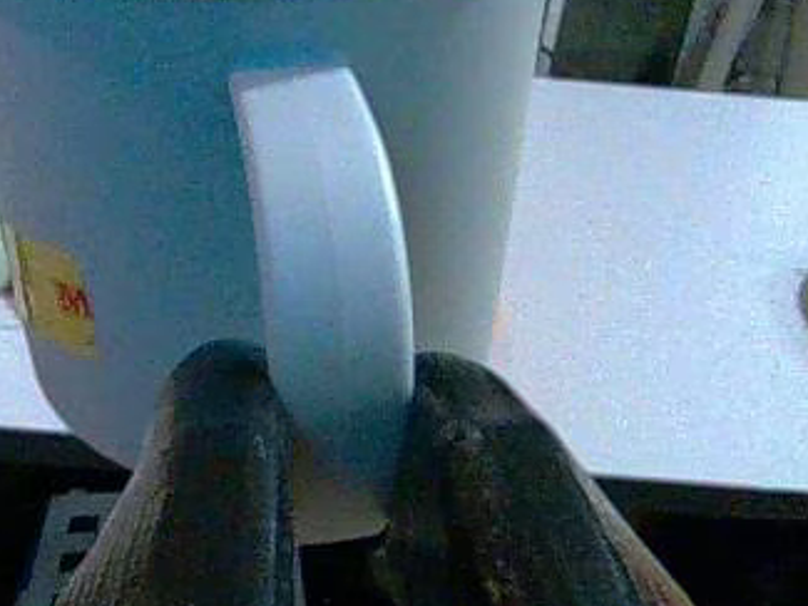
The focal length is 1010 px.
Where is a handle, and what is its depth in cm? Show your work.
Pixel: (324, 281)
Opposite edges: (306, 67), (358, 491)
Size in pixels = sqrt((358 - 306)^2 + (491 - 67)^2) = 427 px
True size ≈ 3.8 cm
Distance from the camera = focal length * true size / size in pixels = 1010 * 3.8 / 427 = 9.0 cm
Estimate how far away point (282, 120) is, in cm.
8.7
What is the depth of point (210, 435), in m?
0.078
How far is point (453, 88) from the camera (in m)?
0.106
